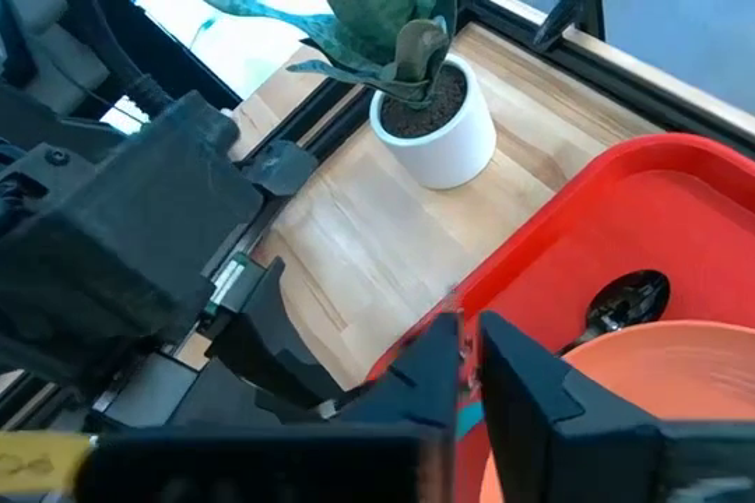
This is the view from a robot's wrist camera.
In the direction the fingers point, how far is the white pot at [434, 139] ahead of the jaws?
10.9 in
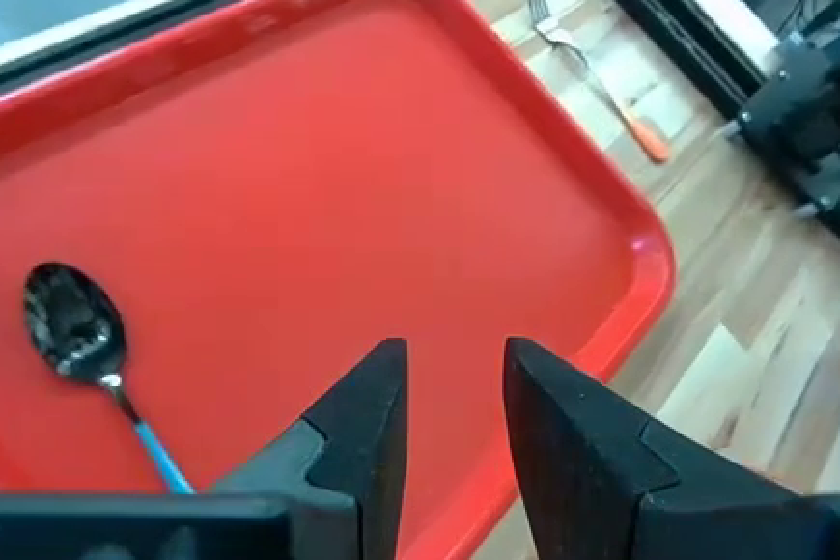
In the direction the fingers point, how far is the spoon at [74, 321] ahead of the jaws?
7.2 in
